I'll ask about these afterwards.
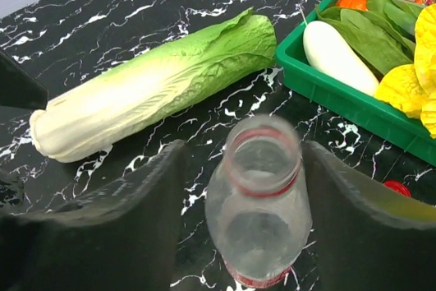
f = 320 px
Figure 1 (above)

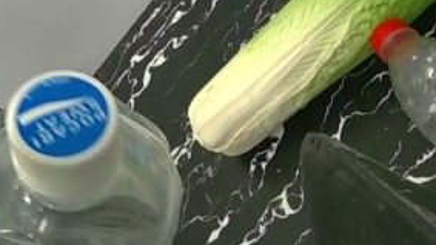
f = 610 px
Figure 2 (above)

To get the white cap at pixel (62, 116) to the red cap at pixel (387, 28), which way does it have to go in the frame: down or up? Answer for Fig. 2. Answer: up
